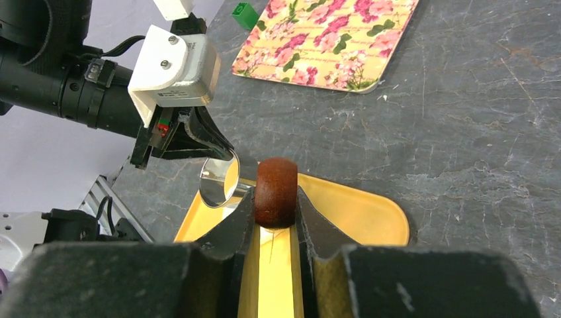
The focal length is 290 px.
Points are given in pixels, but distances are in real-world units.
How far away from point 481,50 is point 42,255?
1.265 feet

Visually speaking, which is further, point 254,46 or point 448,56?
point 254,46

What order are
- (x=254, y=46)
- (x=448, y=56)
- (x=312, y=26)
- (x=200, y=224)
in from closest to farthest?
1. (x=448, y=56)
2. (x=200, y=224)
3. (x=312, y=26)
4. (x=254, y=46)

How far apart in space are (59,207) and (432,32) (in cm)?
81.9

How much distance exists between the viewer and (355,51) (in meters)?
0.395

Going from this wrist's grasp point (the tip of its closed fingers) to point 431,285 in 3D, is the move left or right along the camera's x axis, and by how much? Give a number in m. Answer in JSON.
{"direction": "right", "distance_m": 0.018}

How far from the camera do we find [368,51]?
1.254 ft

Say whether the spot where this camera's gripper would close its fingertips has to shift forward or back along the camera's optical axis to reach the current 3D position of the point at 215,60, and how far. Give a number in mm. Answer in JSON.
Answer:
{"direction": "forward", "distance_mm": 43}

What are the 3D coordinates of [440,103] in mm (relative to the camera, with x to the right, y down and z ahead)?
(174, -61, 305)

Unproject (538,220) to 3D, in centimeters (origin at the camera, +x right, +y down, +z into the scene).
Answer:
(20.6, 4.8, 22.4)

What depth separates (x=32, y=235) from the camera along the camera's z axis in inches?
13.88

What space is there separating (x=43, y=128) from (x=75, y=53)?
1.721ft

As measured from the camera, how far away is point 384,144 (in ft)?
1.058

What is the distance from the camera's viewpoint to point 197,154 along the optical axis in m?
0.311

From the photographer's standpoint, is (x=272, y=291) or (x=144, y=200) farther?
(x=144, y=200)

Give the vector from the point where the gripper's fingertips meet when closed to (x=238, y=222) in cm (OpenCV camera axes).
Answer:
(-1.2, 0.4, -5.6)

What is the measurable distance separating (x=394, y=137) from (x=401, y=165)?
3.5cm

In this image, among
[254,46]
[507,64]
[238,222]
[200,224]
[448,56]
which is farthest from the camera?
[254,46]

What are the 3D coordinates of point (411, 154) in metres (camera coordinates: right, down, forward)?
(0.140, -0.006, 0.301)

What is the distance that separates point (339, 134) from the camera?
0.360m

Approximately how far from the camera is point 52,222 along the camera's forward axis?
378mm

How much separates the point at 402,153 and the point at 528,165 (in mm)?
103

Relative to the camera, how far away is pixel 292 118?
16.44 inches

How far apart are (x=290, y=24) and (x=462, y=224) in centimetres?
41.4

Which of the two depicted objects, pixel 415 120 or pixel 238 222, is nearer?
pixel 238 222

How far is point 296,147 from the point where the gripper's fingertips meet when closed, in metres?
0.245

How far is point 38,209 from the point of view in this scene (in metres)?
0.639
